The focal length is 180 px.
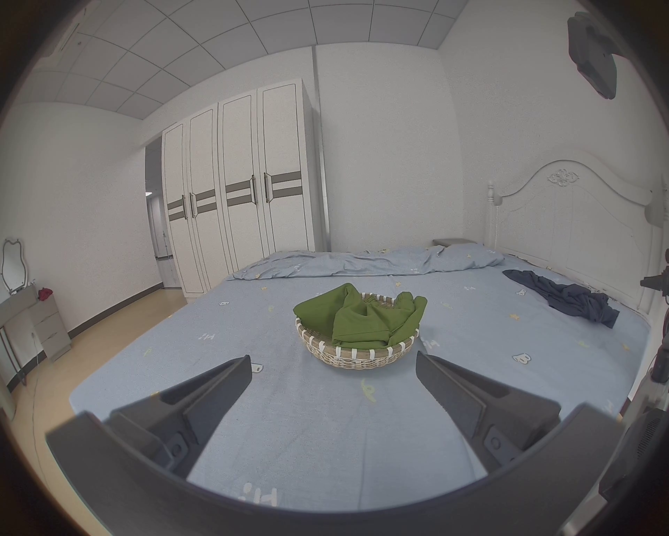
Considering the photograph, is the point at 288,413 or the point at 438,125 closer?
the point at 288,413

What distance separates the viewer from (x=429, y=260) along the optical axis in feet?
2.954

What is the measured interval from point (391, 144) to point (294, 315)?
1.912 m

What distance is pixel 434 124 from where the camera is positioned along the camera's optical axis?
58.65 inches

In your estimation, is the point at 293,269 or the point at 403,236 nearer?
the point at 293,269

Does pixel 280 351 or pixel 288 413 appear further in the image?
pixel 280 351

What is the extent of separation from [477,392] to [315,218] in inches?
62.06

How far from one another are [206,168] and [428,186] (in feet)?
7.209

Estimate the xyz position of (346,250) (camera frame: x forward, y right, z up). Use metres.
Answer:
(1.950, 0.129, 0.196)

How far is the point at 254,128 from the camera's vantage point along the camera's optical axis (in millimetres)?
1186

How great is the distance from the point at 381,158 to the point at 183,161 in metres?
1.998

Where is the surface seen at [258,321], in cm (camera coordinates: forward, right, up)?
(54.0, -24.3, -16.8)

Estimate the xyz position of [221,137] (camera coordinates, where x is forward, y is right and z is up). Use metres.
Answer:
(1.211, -0.993, 1.153)

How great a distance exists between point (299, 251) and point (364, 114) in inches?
63.29

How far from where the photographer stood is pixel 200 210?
1.411m

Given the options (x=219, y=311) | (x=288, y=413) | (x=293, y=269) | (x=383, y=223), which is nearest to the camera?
(x=288, y=413)

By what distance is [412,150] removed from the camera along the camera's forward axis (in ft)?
5.263

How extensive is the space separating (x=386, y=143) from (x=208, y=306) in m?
2.038

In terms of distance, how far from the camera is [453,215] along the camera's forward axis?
5.733 ft

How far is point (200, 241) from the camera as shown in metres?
1.499

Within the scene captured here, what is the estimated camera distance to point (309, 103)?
135.5 centimetres

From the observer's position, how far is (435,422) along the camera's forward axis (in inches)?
7.89

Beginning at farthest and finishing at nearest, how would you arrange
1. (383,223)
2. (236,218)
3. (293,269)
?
(383,223) → (236,218) → (293,269)
